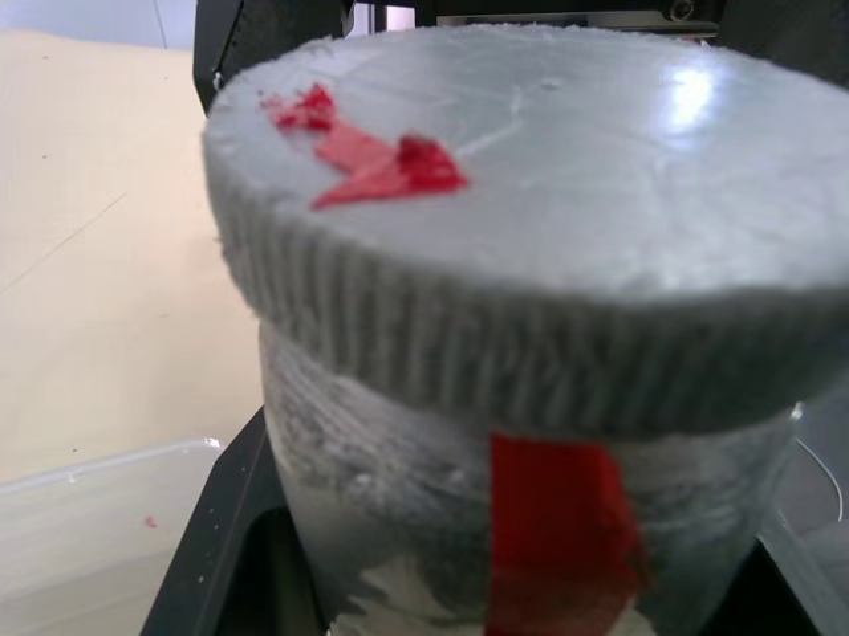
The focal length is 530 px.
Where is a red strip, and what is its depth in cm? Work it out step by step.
Position in the image: (544, 513)
Endpoints: (494, 535), (640, 539)
Span in the image = sqrt((640 - 494)**2 + (539 - 535)**2) = 146 px
Actual span ~ 1.6 cm
Depth = focal length * actual span / span in the image = 530 * 1.6 / 146 = 5.8 cm
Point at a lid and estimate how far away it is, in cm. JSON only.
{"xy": [632, 277], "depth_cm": 4.7}
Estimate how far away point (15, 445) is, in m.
0.21
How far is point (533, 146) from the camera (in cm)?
6.0
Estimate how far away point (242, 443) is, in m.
0.07
